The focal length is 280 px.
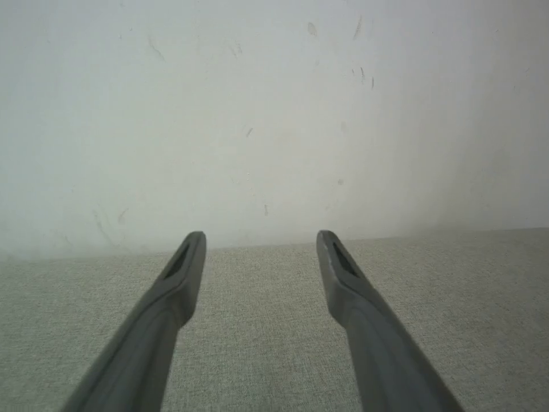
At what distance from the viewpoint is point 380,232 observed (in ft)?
1.761

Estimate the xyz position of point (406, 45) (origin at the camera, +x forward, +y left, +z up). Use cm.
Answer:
(40.0, -19.2, 23.3)

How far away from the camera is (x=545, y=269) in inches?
11.86

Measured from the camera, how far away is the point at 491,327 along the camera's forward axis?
22.4 centimetres

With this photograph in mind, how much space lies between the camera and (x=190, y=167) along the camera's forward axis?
42.4cm

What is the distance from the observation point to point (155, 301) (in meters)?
0.073

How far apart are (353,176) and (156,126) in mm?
317

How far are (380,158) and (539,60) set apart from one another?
1.013ft

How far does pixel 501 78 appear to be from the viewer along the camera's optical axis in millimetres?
445

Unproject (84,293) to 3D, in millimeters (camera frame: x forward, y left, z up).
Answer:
(269, 184, -84)

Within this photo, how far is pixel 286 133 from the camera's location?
426mm

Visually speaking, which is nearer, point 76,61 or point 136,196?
point 76,61

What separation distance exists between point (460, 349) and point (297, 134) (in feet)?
1.071

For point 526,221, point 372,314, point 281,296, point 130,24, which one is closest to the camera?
point 372,314

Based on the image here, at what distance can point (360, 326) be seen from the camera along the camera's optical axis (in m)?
0.068

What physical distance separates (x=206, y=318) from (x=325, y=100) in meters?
0.334

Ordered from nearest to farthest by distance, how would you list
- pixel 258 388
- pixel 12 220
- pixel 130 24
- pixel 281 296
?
pixel 258 388, pixel 281 296, pixel 130 24, pixel 12 220

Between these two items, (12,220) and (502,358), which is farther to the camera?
(12,220)

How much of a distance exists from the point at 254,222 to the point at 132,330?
41.8 centimetres

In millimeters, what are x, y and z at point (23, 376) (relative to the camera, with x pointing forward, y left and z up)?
(183, 170, -116)

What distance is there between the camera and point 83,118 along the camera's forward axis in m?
0.370

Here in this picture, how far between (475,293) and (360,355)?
26.0 cm

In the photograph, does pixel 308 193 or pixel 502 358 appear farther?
pixel 308 193
